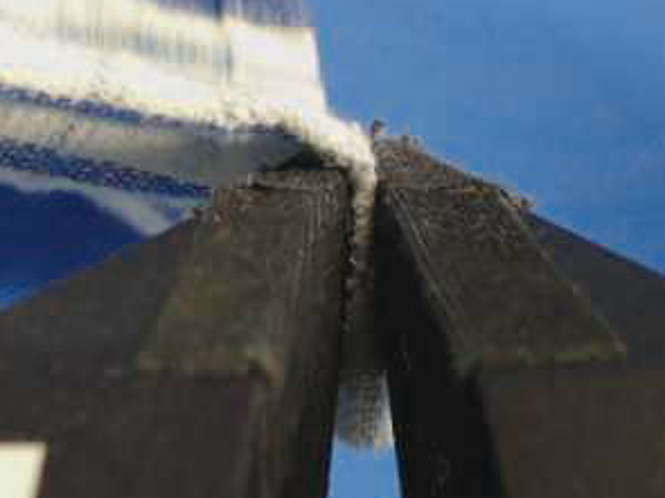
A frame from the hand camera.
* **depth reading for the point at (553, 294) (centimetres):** 9.6
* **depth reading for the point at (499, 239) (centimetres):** 11.2
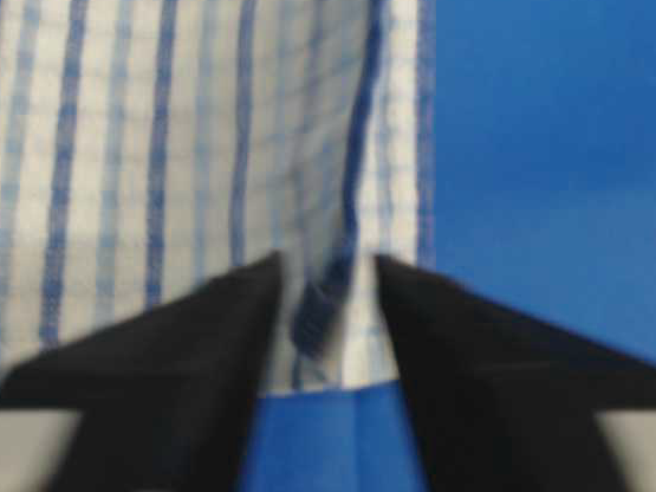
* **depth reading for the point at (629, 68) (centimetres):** 27.6
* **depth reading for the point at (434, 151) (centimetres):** 25.3
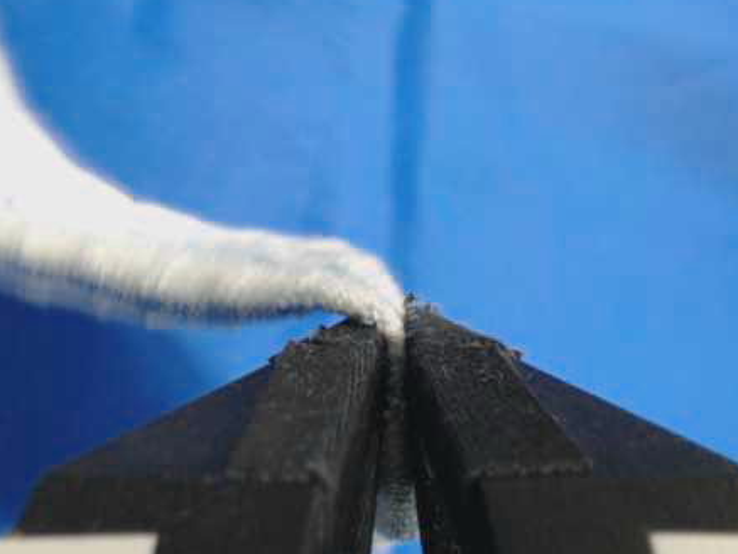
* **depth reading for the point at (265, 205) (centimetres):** 36.4
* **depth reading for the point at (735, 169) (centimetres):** 42.5
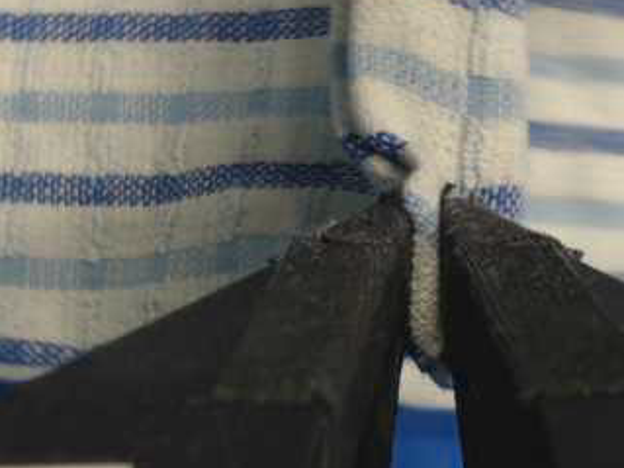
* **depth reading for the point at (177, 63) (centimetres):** 20.4
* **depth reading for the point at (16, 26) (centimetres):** 20.7
